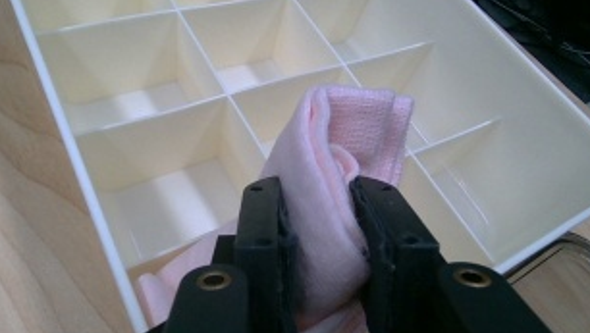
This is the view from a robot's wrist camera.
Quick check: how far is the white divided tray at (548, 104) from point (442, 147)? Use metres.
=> ~0.051 m
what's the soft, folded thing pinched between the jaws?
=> it looks like a piece of folded cloth.
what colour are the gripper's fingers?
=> black
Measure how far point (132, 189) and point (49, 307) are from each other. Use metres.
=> ~0.062 m
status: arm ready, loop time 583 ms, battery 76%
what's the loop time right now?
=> 583 ms
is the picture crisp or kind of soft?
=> it's a bit soft and grainy, though the main things are still easy to make out.
